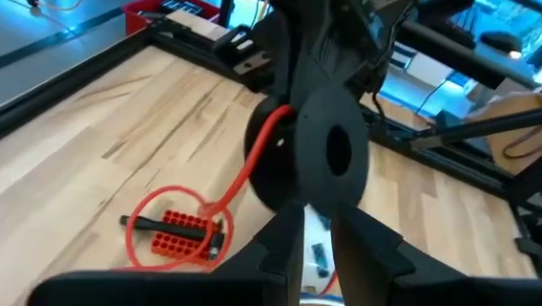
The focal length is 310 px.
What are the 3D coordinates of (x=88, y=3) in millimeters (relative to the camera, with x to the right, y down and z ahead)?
(-1251, -1023, 2159)

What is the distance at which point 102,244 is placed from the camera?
0.993 feet

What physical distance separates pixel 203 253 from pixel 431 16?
278 millimetres

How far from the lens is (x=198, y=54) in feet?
1.85

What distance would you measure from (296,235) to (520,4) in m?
3.66

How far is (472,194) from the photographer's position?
21.21 inches

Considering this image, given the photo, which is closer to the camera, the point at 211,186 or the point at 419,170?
the point at 211,186

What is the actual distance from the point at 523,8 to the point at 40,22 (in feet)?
12.21

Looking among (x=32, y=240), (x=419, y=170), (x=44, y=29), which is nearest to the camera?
(x=32, y=240)

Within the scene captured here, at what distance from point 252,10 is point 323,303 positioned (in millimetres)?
2905

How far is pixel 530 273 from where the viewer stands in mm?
443

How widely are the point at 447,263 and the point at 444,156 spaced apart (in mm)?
240

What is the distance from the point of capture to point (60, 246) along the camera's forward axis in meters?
0.29

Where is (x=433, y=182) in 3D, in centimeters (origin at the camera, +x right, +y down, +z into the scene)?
(28.5, 5.1, 52.9)

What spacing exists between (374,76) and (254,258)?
1.559ft

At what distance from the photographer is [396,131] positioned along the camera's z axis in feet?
1.85

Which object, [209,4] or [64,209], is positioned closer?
[64,209]

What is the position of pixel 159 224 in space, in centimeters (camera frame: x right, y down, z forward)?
(-11.2, 7.2, 31.4)

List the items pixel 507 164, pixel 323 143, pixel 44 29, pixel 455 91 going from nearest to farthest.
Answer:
pixel 323 143, pixel 507 164, pixel 44 29, pixel 455 91

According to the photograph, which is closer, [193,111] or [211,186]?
[211,186]

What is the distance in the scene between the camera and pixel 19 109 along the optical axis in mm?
366

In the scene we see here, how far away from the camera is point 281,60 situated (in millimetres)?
193

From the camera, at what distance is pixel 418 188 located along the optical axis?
504mm
